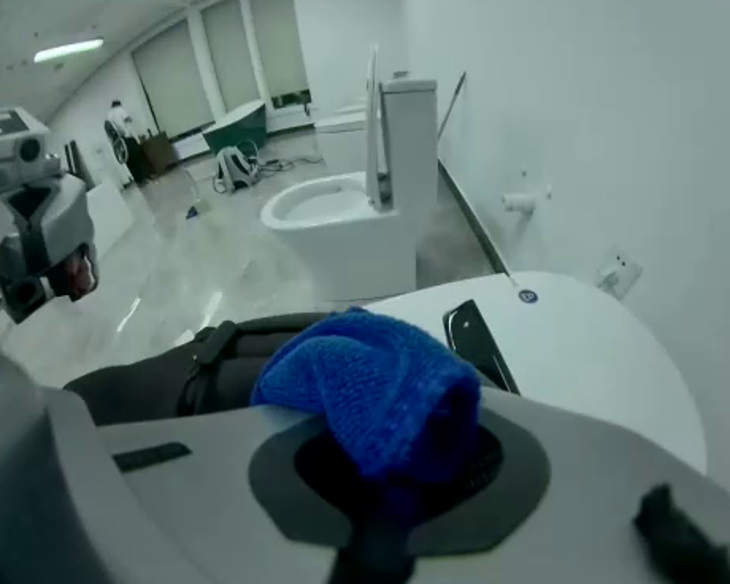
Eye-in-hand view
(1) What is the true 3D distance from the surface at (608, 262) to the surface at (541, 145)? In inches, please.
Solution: ~14.4 in
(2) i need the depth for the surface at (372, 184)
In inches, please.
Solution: Around 22.9 in.
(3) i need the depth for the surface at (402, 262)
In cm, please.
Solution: Around 81.3 cm.
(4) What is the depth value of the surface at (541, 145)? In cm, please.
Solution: I'd estimate 45.9 cm.
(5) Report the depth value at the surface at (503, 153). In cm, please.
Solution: I'd say 67.5 cm.
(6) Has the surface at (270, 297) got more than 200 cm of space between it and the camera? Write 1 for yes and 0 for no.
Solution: 0
